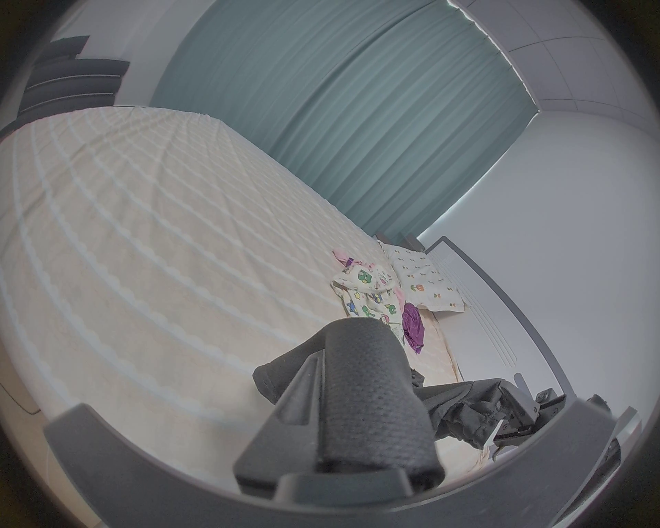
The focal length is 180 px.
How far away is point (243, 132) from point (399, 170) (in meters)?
1.446

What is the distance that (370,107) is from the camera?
1157 mm

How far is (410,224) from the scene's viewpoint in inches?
67.66

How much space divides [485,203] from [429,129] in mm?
798

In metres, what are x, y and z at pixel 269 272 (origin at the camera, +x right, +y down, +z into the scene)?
(-0.132, 0.019, 0.384)

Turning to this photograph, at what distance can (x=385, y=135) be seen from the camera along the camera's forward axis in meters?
1.279

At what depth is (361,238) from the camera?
1151 millimetres

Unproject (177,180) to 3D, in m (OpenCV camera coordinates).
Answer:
(-0.386, -0.212, 0.342)

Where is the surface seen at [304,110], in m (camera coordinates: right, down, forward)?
(-0.202, -1.277, 1.193)

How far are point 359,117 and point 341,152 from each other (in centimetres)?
34.3

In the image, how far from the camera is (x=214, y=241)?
326mm

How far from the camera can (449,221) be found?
4.768ft

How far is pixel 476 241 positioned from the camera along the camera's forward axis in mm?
1084

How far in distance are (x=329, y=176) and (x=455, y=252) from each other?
4.021 ft

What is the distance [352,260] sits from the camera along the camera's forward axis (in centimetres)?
67.1

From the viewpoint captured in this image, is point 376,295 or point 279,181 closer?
point 376,295

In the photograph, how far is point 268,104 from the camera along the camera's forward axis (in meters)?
1.154

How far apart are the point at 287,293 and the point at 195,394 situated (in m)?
0.254

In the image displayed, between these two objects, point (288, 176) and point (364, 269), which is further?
point (288, 176)

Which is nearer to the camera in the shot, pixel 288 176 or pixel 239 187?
pixel 239 187

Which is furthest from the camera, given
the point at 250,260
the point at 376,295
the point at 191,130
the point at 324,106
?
the point at 324,106

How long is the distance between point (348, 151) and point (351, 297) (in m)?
1.386

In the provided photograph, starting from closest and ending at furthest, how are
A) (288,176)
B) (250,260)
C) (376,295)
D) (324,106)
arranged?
1. (250,260)
2. (376,295)
3. (288,176)
4. (324,106)
